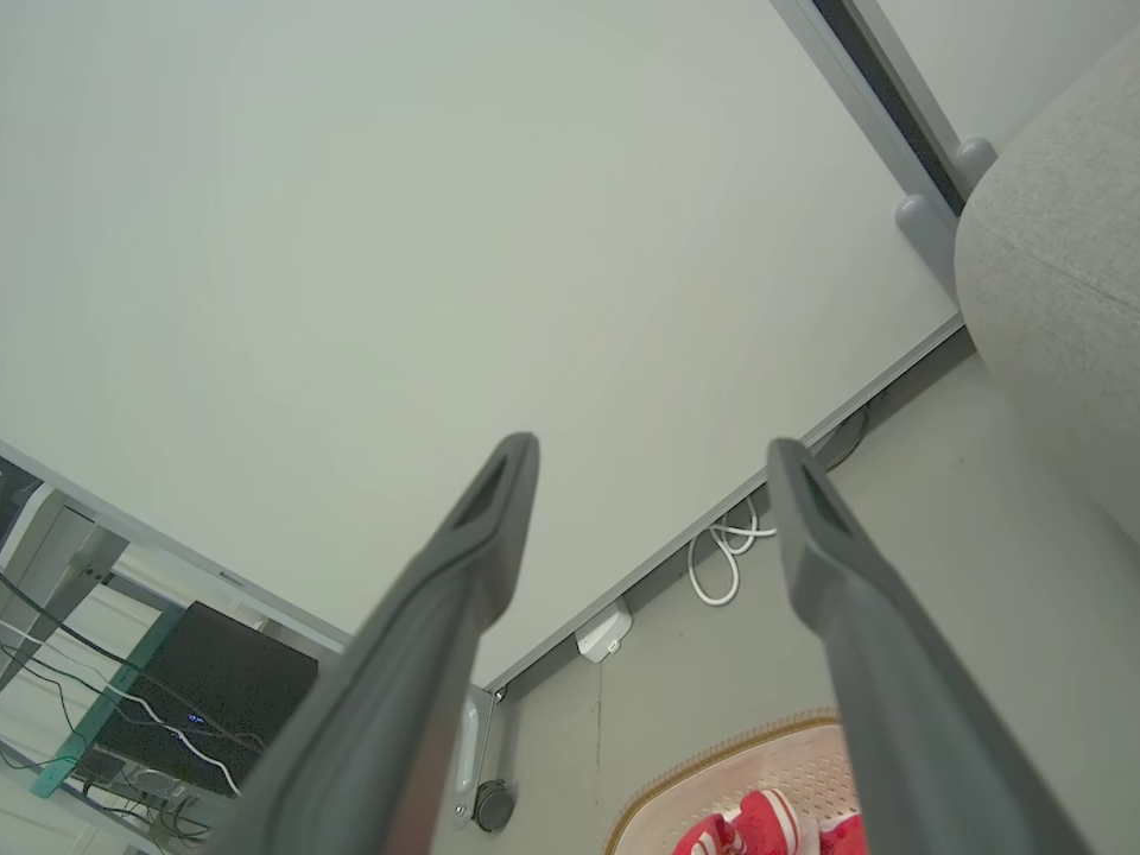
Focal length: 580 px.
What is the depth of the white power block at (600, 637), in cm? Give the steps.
True span ≈ 9.8 cm
Edge pixels: (582, 653), (630, 612)
Apparent span = √((630 - 582)² + (653 - 612)²) = 63 px
Depth = focal length · true span / apparent span = 580 · 9.8 / 63 = 90.2 cm
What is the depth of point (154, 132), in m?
0.527
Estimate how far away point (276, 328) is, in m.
0.631
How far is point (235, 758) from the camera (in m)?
1.493
